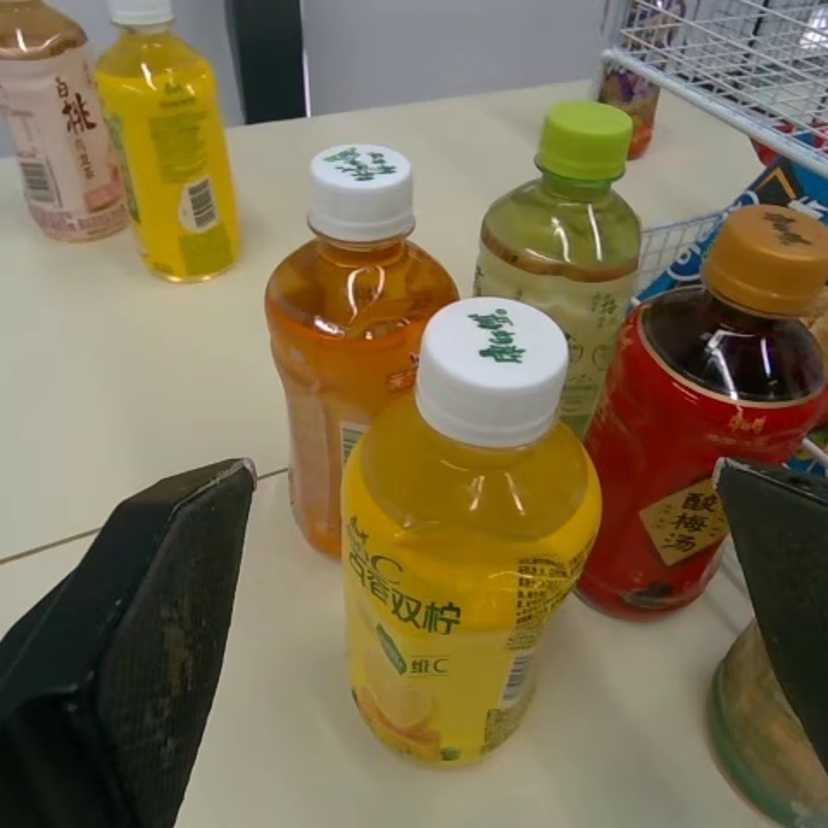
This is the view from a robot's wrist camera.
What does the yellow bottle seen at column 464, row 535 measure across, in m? 0.060 meters.
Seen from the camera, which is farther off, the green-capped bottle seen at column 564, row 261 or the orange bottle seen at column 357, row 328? The green-capped bottle.
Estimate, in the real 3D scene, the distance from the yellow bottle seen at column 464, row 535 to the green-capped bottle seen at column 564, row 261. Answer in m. 0.125 meters.
